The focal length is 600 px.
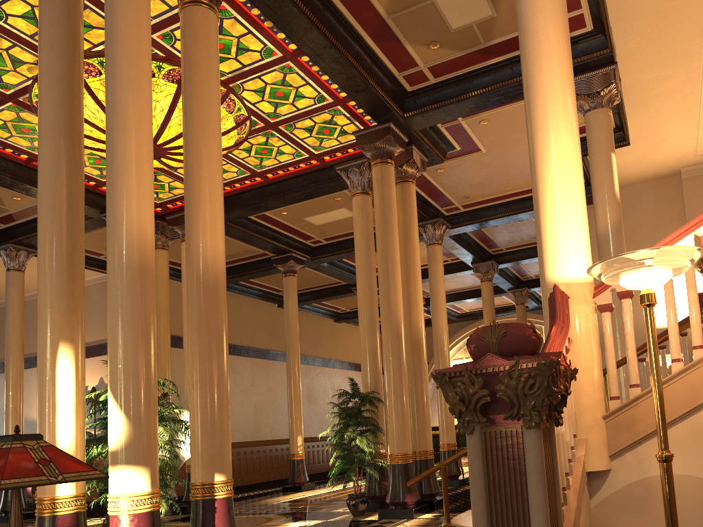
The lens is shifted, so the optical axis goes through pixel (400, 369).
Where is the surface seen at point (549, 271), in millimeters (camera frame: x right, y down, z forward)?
(999, -657, 3984)

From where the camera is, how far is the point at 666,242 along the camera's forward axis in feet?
12.5

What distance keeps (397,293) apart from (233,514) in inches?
184

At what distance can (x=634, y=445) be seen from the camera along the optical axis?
381 cm

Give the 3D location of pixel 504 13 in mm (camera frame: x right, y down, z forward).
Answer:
(1237, -4349, 7280)

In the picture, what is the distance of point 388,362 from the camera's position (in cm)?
884

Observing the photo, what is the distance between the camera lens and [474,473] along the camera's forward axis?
226 centimetres

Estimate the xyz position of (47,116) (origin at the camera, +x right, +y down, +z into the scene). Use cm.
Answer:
(-299, -214, 504)

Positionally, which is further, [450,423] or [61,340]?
[450,423]

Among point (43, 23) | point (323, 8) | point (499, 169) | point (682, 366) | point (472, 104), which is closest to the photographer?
point (682, 366)

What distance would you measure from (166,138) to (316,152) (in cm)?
271

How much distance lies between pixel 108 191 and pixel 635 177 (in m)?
11.4

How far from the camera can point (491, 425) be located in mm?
2261

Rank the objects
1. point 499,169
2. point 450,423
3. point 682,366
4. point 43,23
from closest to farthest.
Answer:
point 682,366, point 43,23, point 499,169, point 450,423

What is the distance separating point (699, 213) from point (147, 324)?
11.7 meters

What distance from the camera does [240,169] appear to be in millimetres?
10806

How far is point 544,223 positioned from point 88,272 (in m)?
15.9

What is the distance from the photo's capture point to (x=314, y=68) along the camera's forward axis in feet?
26.4

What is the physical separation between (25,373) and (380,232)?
14380 millimetres

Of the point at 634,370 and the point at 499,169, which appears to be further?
the point at 499,169

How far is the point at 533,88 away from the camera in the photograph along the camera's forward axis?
13.5ft

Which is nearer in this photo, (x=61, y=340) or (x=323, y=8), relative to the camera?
(x=61, y=340)

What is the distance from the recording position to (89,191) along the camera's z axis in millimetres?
11169
